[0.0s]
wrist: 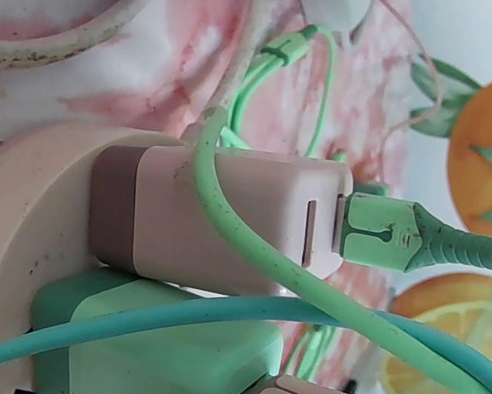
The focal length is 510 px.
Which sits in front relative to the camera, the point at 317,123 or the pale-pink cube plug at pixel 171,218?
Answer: The pale-pink cube plug at pixel 171,218.
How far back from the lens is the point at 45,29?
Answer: 12.0 cm.
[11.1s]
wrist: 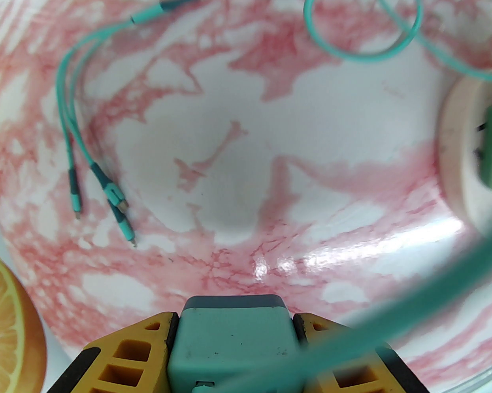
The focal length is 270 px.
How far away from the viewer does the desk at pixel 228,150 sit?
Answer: 14.2 cm.
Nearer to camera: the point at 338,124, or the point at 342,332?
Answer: The point at 342,332.
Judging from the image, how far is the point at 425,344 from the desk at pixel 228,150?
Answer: 21.6 cm.
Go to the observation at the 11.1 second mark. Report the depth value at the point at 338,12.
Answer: 10.8 cm.
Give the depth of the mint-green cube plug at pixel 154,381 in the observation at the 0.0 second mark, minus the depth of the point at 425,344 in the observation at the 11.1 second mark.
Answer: -7.3 cm.
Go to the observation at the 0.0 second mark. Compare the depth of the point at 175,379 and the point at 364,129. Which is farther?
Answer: The point at 364,129.
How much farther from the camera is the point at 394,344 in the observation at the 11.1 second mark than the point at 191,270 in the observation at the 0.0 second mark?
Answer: 5.9 cm.
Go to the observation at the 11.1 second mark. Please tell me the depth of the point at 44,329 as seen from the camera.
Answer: 29.8 cm.
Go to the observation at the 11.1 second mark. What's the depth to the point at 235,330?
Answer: 7.2 cm.
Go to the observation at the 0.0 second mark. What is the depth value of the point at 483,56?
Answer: 59.4 cm.
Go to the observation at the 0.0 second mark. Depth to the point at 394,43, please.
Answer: 47.7 cm.
